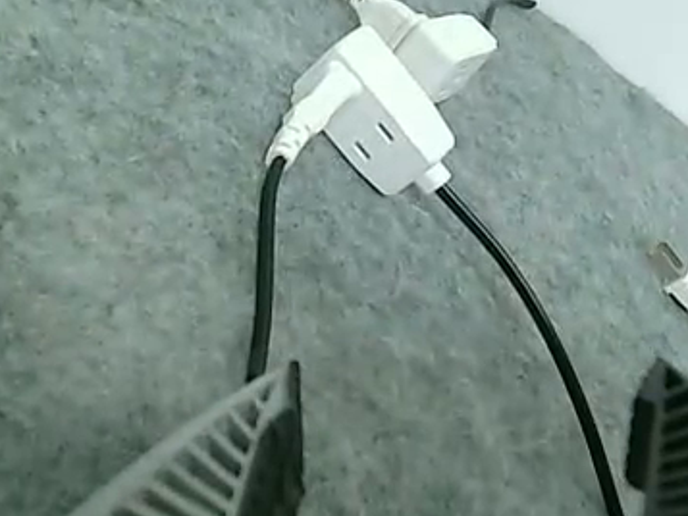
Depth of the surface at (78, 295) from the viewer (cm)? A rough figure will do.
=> 20 centimeters
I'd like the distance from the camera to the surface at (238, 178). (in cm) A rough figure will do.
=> 26 centimeters
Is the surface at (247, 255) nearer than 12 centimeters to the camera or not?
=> No
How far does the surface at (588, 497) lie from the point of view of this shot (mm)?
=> 291 millimeters
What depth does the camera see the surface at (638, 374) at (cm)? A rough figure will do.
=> 36 centimeters
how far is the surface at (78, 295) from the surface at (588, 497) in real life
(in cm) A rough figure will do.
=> 18 centimeters
